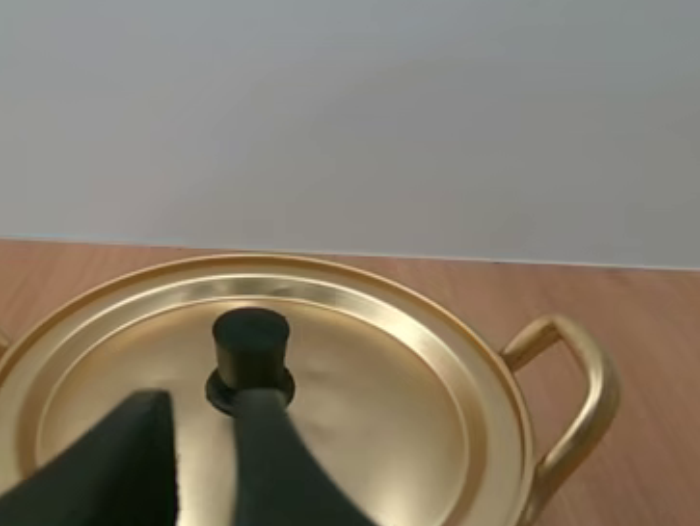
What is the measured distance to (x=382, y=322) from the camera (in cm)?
28.7

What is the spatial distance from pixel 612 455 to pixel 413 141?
0.190m

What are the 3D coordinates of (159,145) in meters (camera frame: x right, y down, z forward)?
(-0.108, -0.066, 0.414)

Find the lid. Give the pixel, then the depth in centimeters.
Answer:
[400,397], 24.5 centimeters

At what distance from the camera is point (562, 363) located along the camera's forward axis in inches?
15.05

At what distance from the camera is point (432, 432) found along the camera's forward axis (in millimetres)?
233

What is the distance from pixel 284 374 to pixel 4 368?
8.8 centimetres

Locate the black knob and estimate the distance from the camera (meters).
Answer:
(247,343), 0.210 meters

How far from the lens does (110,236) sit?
0.443 m

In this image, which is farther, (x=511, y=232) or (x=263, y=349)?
(x=511, y=232)

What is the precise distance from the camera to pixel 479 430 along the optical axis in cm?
23.7

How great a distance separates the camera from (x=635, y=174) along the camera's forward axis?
438mm

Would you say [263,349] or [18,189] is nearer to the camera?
[263,349]

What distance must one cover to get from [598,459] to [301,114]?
225 millimetres

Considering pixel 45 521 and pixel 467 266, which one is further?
pixel 467 266

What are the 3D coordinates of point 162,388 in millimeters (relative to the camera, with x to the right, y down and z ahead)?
(-59, 40, 235)

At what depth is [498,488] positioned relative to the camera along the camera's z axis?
0.700 feet

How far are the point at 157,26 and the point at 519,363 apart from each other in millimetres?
250

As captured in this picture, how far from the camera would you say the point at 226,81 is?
0.397m
